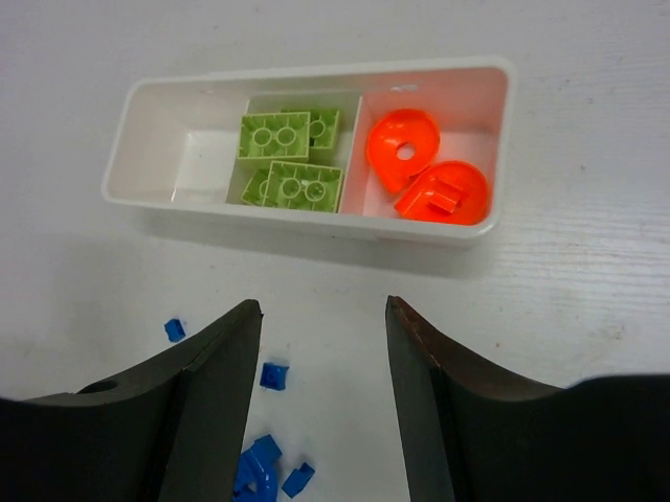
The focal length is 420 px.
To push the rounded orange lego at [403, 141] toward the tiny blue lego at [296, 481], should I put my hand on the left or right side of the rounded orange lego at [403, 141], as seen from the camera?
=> right
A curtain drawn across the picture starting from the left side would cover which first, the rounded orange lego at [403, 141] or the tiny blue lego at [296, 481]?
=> the tiny blue lego
